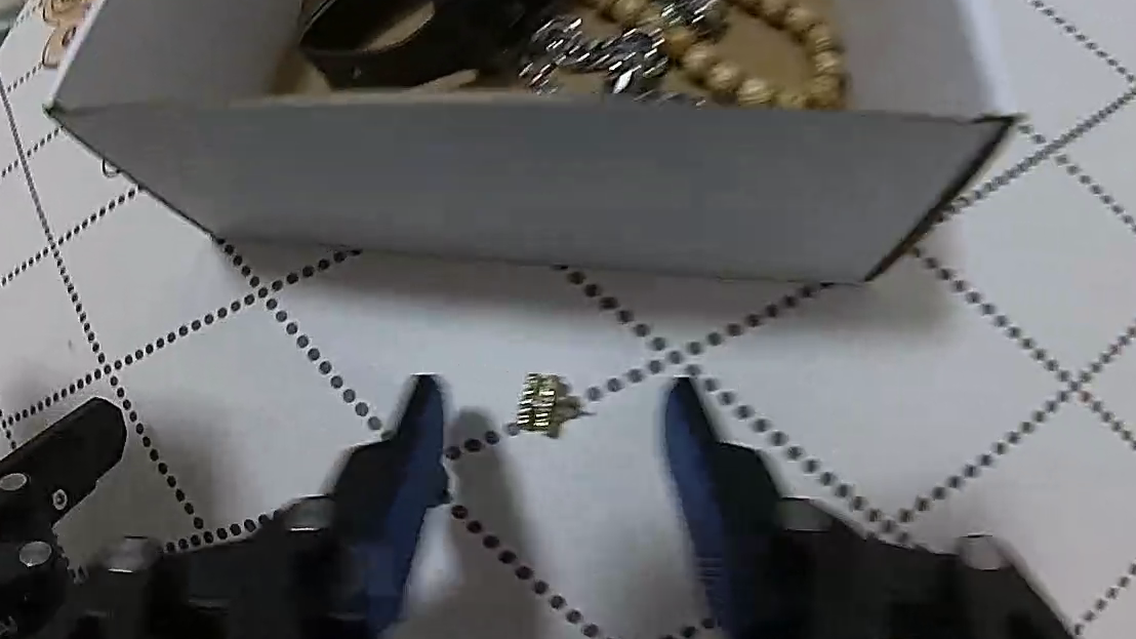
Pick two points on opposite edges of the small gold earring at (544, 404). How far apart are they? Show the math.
Real size ≈ 1.4 cm
Edge pixels: (519, 399), (580, 412)
Apparent size = sqrt((580 - 519)^2 + (412 - 399)^2) = 62 px
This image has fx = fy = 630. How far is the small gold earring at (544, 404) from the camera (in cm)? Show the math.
Distance from the camera = focal length * real size / apparent size = 630 * 1.4 / 62 = 14.2 cm
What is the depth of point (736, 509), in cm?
8.2
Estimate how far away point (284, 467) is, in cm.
13.8
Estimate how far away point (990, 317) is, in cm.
12.7
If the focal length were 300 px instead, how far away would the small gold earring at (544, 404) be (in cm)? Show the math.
Distance from the camera = focal length * real size / apparent size = 300 * 1.4 / 62 = 6.8 cm
